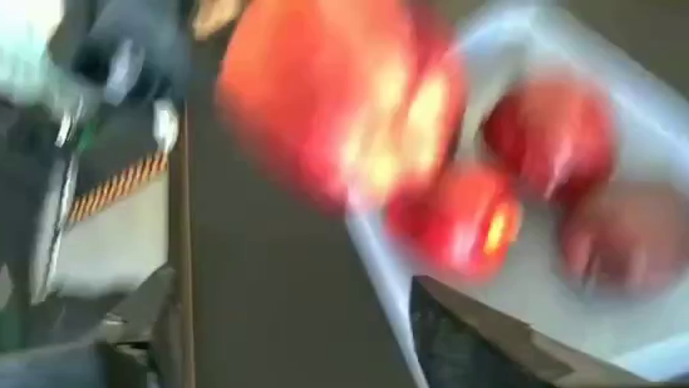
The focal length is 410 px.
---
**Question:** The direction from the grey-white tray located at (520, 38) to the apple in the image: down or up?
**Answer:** down

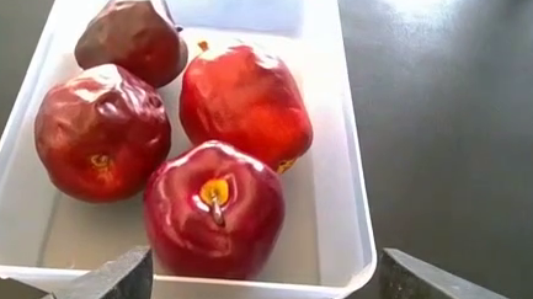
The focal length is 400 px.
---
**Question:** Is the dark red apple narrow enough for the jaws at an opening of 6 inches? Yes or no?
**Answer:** yes

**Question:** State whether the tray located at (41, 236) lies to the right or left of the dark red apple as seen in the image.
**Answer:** left

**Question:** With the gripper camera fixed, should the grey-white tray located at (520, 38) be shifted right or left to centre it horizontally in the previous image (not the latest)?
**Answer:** left

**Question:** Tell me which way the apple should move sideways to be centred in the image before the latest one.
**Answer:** left

